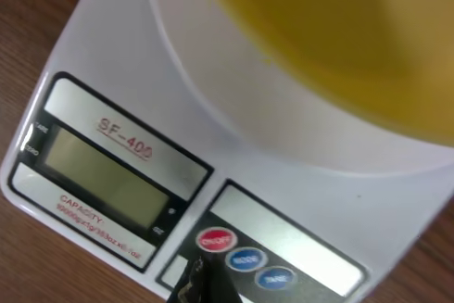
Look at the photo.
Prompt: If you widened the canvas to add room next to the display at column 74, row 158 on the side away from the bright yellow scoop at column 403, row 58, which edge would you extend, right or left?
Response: left

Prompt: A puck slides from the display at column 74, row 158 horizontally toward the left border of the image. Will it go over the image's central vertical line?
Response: no

